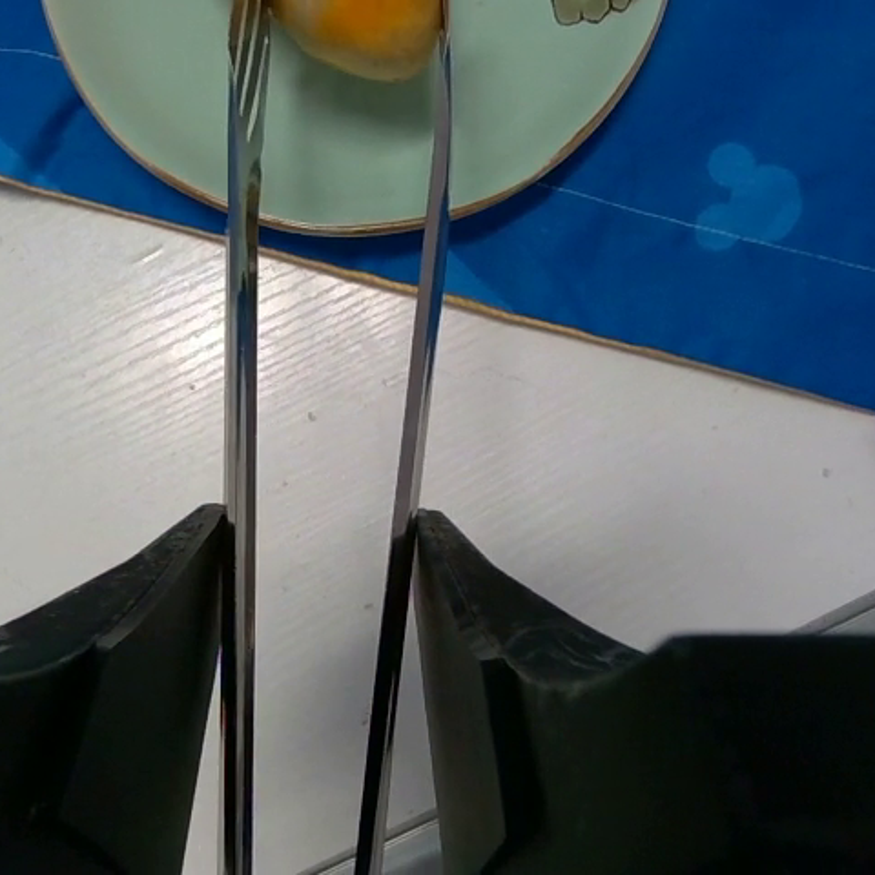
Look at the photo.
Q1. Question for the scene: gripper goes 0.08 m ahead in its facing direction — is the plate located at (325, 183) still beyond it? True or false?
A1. true

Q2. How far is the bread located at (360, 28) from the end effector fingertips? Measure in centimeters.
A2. Roughly 13.7 cm.

